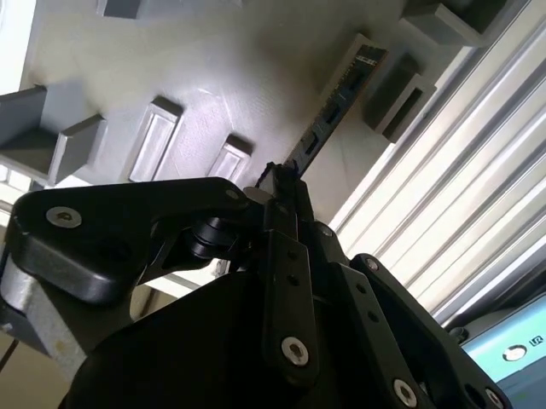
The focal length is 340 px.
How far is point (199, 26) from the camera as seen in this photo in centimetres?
17.8

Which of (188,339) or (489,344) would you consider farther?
(489,344)

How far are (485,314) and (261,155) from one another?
0.241 metres

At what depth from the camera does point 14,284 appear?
6.9 centimetres

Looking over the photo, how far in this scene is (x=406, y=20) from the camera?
6.91 inches

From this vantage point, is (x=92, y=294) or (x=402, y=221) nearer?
(x=92, y=294)

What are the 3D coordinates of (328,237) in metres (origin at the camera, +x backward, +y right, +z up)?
(-0.120, 0.020, -0.012)

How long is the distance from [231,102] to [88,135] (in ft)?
0.275

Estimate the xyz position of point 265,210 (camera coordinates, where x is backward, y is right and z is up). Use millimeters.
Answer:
(-114, -2, -2)

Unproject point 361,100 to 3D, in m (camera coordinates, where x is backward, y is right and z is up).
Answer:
(-0.196, 0.052, 0.061)

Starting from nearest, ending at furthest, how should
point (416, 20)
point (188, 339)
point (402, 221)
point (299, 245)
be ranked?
1. point (188, 339)
2. point (299, 245)
3. point (416, 20)
4. point (402, 221)

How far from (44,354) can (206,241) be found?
0.047 meters

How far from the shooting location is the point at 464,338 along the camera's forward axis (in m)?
0.267

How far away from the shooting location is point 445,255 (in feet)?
0.849

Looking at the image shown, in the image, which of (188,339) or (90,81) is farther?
(90,81)

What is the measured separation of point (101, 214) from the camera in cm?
7.6

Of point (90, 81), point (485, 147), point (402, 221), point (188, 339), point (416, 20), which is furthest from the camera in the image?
point (402, 221)

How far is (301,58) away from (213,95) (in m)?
0.054

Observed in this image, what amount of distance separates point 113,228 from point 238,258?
44mm

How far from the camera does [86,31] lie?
0.586ft

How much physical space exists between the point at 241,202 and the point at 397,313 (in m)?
0.058

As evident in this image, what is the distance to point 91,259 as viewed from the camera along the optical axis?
66mm

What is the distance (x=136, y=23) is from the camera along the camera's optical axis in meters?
0.177
